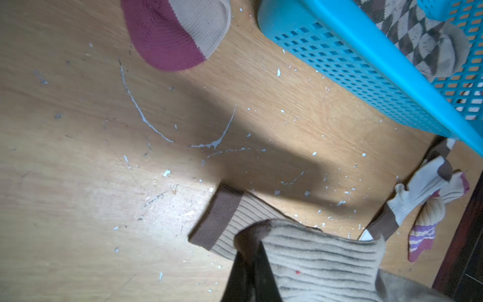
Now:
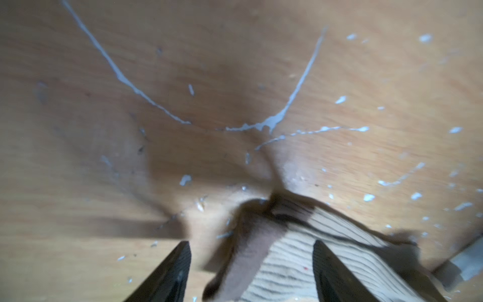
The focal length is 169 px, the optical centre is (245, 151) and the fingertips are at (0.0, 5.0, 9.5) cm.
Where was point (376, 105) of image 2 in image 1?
[268, 138]
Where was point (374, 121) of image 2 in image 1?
[268, 146]
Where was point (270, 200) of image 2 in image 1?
[217, 187]
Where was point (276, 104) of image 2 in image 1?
[217, 135]
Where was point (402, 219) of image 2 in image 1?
[304, 210]
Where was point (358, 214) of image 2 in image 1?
[273, 204]
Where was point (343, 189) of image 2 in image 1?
[260, 185]
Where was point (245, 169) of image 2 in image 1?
[201, 168]
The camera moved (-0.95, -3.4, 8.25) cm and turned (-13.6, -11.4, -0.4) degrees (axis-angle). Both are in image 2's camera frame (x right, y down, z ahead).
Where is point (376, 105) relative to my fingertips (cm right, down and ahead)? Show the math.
Same point in image 1: (268, 138)
Lens distortion: small
Without the rotation = (268, 138) rotated by (13.6, 11.4, 0.4) degrees = (306, 94)
Disparity in x = 306 - 376 = -70 px
Pixels from centre = 306 - 245 = 61 px
Depth = (focal length × move right - pixels from centre × move ahead) / disparity = (169 × (-0.95) - 61 × 8.25) / (-70) = (-160.55 - 503.25) / (-70) = -663.8 / (-70) = 9.5 cm
Right of the camera = (x - centre x) × depth / focal length = (376 - 245) × 9.5 / 169 = 7.4 cm
Down from the camera = (y - centre y) × depth / focal length = (105 - 151) × 9.5 / 169 = -2.6 cm
Offset = (right, down, depth) - fingertips = (7.4, -2.6, 9.5) - (0.0, 5.0, 9.5) = (7.4, -7.6, 0.0) cm
Would the fingertips close on that exact spot? no
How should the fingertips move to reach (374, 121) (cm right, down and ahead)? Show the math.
Same point in image 1: (268, 146)
Lens distortion: small
Without the rotation = (268, 146) rotated by (13.6, 11.4, 0.4) degrees = (306, 104)
Disparity in x = 306 - 374 = -68 px
Pixels from centre = 306 - 245 = 61 px
Depth = (focal length × move right - pixels from centre × move ahead) / disparity = (169 × (-0.95) - 61 × 8.25) / (-68) = (-160.55 - 503.25) / (-68) = -663.8 / (-68) = 9.8 cm
Right of the camera = (x - centre x) × depth / focal length = (374 - 245) × 9.8 / 169 = 7.5 cm
Down from the camera = (y - centre y) × depth / focal length = (121 - 151) × 9.8 / 169 = -1.7 cm
Offset = (right, down, depth) - fingertips = (7.5, -1.7, 9.8) - (0.0, 5.0, 9.5) = (7.5, -6.7, 0.3) cm
Would the fingertips close on that exact spot? no
